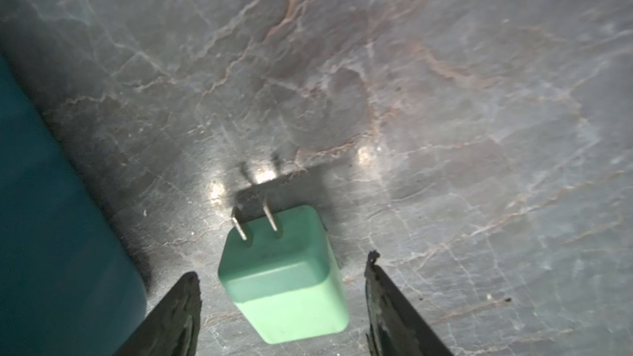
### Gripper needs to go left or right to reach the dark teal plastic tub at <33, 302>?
Confirmed: left.

